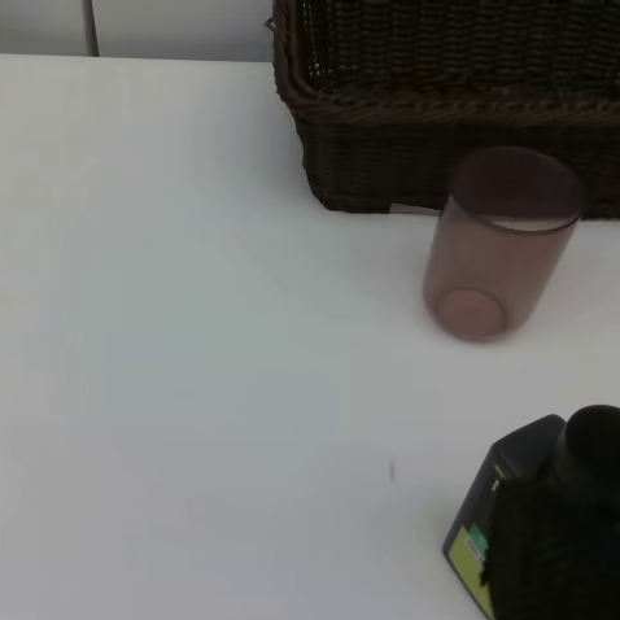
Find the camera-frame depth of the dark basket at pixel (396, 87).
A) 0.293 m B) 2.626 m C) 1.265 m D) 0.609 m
D)

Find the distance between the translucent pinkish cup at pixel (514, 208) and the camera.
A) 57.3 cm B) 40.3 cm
B)

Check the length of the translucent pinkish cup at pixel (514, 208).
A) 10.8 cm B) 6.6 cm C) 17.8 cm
A)

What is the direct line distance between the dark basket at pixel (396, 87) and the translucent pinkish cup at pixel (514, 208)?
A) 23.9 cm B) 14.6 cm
A)

